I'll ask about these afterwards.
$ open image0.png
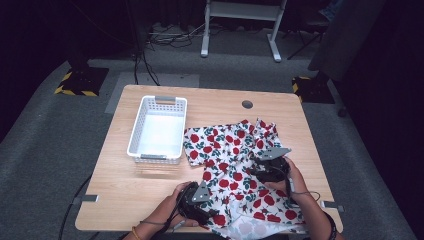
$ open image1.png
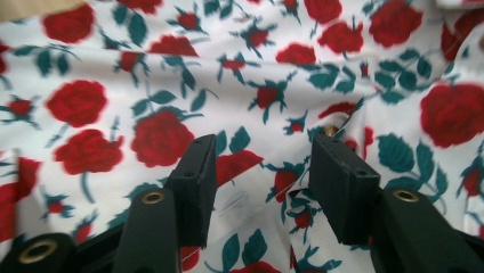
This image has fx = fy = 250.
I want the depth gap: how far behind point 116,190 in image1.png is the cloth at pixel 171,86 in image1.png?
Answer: approx. 1.0 inches
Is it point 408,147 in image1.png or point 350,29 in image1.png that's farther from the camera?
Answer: point 350,29 in image1.png
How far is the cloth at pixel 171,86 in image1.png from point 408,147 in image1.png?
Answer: approx. 5.5 inches
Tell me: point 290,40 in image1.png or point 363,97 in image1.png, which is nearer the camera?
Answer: point 363,97 in image1.png
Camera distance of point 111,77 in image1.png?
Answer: approx. 5.8 inches
